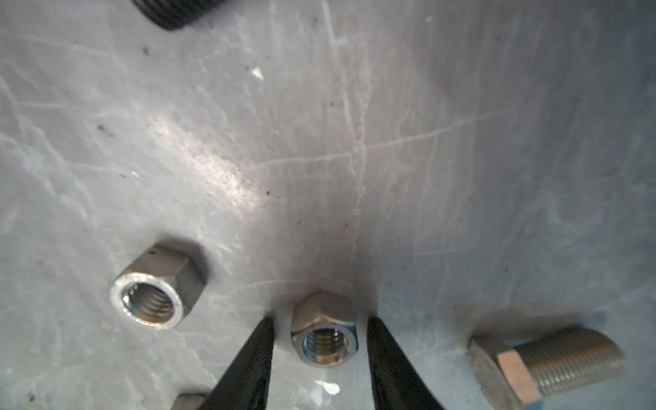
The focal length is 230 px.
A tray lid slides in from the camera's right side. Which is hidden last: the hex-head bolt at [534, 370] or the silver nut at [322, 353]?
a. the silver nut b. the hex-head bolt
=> a
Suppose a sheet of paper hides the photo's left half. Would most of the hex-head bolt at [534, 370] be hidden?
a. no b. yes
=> a
